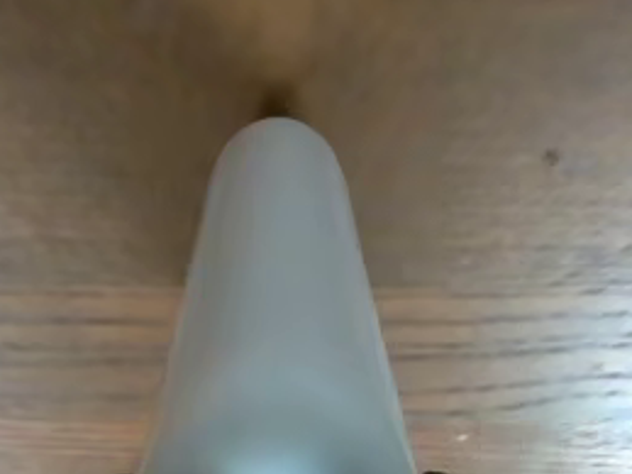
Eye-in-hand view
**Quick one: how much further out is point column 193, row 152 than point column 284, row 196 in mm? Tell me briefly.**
In this image, point column 193, row 152 is behind point column 284, row 196 by roughly 33 millimeters.

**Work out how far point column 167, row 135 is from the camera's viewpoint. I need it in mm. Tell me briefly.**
The camera is separated from point column 167, row 135 by 163 millimeters.

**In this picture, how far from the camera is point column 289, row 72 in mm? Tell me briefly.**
From the lens, point column 289, row 72 is about 159 millimeters away.

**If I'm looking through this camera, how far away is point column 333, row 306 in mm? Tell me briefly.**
Point column 333, row 306 lies at roughly 107 millimeters from the camera.

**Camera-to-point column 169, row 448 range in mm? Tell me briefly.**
Seen from the camera, point column 169, row 448 lies at a depth of 86 millimeters.

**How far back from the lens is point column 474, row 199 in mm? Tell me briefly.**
From where the picture was taken, point column 474, row 199 is about 172 millimeters away.

